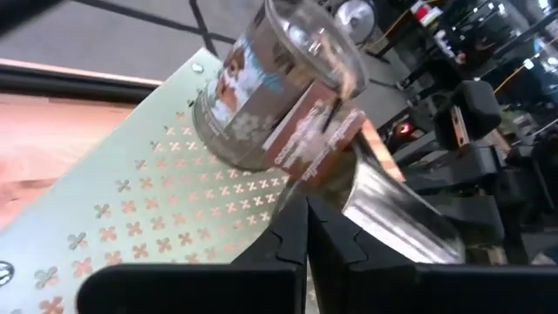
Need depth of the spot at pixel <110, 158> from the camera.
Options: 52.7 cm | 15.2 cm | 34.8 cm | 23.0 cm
15.2 cm
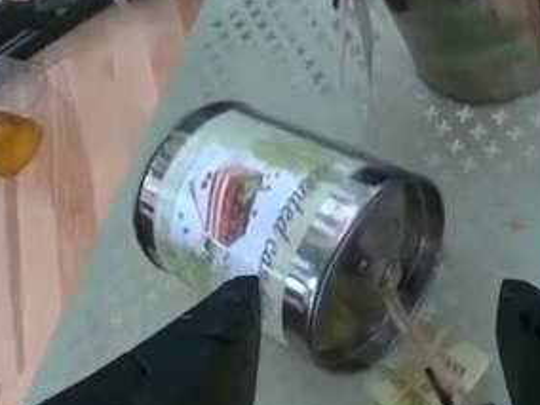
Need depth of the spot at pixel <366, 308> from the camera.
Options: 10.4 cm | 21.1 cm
21.1 cm
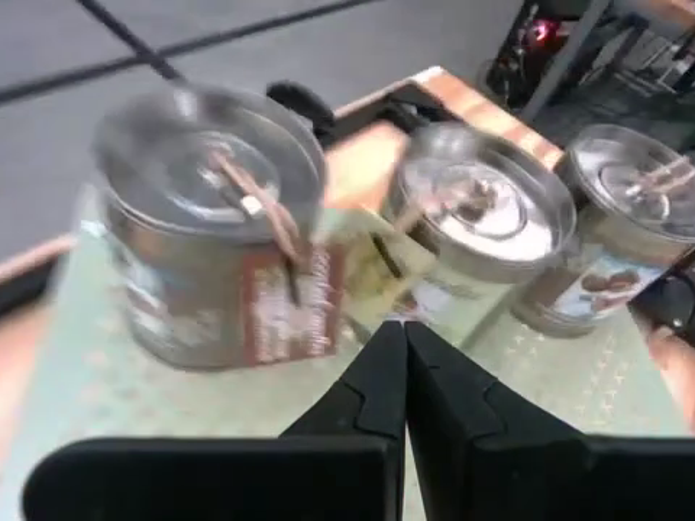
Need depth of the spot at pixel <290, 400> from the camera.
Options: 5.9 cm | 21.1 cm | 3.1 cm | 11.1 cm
21.1 cm
